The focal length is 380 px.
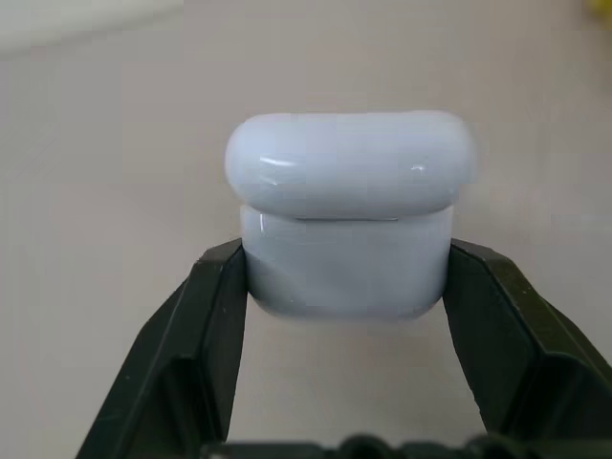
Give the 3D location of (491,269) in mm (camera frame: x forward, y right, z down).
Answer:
(74, 36, 8)

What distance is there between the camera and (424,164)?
0.07 m

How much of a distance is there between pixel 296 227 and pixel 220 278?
19 mm

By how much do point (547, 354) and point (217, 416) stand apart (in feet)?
0.18

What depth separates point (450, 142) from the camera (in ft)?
0.23

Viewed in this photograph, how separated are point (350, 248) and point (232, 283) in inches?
1.02

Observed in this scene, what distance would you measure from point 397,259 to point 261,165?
3.5cm

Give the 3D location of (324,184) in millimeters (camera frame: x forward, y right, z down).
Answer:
(72, 4, -9)

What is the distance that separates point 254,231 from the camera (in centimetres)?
8.4

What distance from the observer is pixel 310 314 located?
0.288ft

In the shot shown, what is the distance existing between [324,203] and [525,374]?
0.04 m

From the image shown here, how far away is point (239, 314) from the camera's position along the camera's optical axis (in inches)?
3.35

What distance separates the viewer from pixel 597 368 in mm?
57

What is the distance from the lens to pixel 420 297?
85 millimetres

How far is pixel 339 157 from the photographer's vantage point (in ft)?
0.23

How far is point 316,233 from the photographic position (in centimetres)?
8.0

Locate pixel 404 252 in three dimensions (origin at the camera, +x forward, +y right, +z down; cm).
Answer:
(8.0, 2.1, 0.5)
